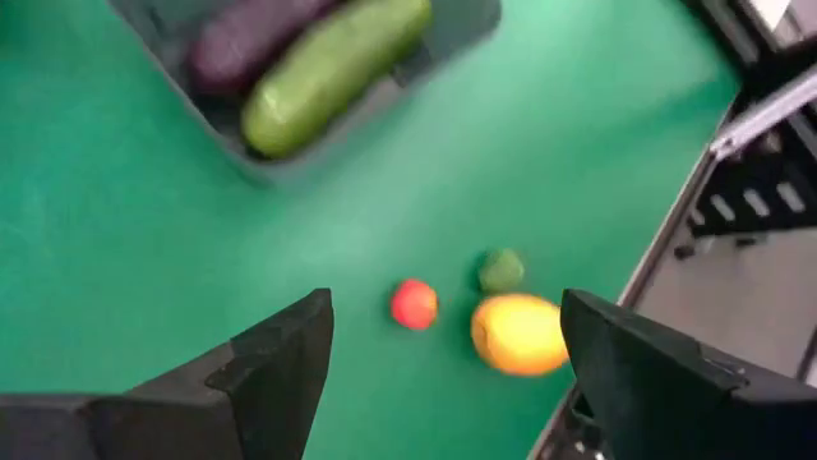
<question>Quick one, camera's view: which side of the purple eggplant is farther from the gripper, left or right?</question>
<answer>Left.</answer>
<question>Which way, left or right, would I slide the gripper in a photo edit to move it away from the purple eggplant?</question>
<answer>Right.</answer>
<question>Taking image rows numbered from the bottom, is the row of the small red fruit at x=412, y=300 minus the row of the purple eggplant positive or negative?</question>
<answer>Negative.</answer>
